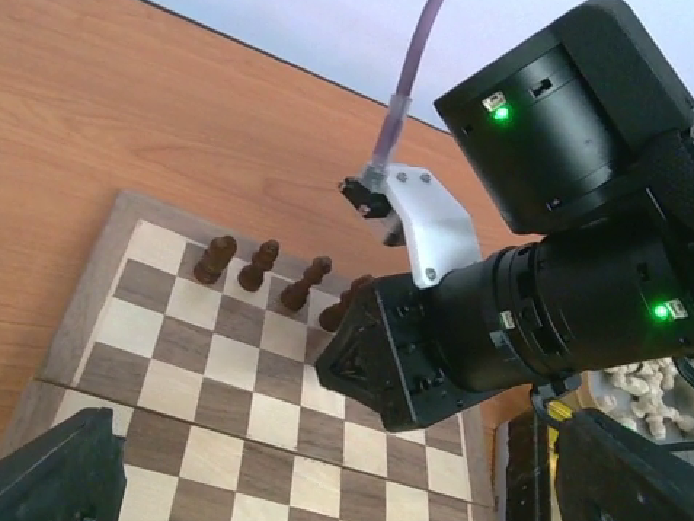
| pixel (237,317) distance from viewpoint | 357 millimetres |
| depth of pixel (352,109) | 625 millimetres |
| farther target (pixel (169,377), pixel (678,390)) | pixel (678,390) |
| larger camera distance pixel (467,399) or pixel (288,251) | pixel (288,251) |
| depth to pixel (365,8) | 607 millimetres |
| direct distance pixel (288,251)–pixel (352,109) | 242 millimetres |
